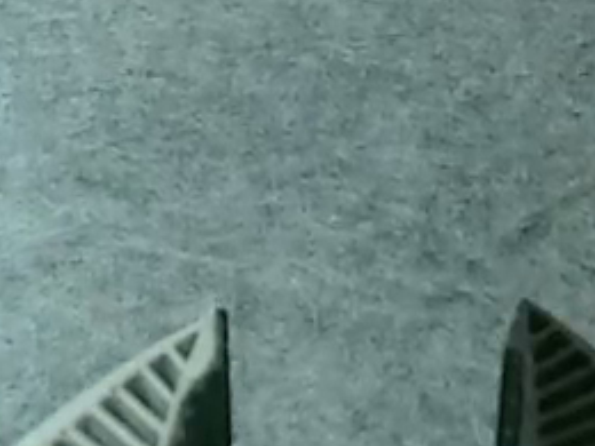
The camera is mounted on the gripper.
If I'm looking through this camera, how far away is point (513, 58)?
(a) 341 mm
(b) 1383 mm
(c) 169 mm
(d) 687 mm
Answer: a
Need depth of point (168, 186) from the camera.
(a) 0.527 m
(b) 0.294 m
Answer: b
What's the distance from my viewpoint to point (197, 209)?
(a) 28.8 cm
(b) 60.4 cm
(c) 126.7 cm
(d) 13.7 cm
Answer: a
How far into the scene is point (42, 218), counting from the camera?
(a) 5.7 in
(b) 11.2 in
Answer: b
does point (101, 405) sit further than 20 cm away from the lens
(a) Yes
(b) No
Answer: b
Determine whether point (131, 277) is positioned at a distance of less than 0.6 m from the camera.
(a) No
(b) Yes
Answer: b
